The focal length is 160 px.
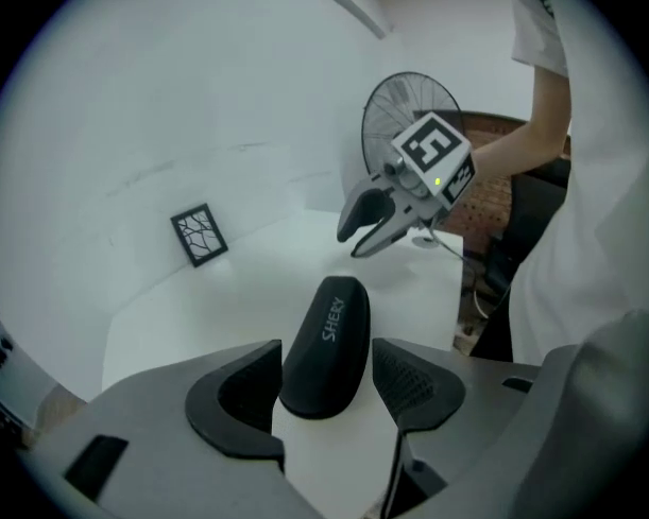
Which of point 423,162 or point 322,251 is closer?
point 423,162

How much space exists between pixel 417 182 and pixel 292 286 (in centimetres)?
24.8

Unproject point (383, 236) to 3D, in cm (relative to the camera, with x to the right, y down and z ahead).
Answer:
(7.3, -2.9, 19.0)

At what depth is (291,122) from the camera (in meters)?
0.504

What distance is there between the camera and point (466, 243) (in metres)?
1.354

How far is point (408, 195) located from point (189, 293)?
446 mm

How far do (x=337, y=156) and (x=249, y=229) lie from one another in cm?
57.8

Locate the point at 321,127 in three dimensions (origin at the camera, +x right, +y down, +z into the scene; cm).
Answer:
(-1.6, -59.8, 61.0)

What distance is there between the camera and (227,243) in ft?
1.573

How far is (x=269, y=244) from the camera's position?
437 mm

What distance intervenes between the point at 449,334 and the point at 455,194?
16.7 cm

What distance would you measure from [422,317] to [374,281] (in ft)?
0.322

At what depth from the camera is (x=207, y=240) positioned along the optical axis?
403 mm

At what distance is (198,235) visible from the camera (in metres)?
0.385

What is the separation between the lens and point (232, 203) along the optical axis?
45.6 centimetres

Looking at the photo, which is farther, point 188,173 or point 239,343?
point 188,173

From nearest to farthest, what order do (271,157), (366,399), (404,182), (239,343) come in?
1. (366,399)
2. (404,182)
3. (239,343)
4. (271,157)

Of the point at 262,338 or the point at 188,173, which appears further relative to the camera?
the point at 188,173

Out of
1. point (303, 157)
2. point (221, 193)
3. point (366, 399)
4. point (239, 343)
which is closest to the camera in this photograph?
point (366, 399)

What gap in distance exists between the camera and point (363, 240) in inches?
8.11

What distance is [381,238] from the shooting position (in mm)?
191

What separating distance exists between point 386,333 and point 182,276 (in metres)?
0.496

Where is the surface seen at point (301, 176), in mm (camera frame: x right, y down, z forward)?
(-98, -346, 625)
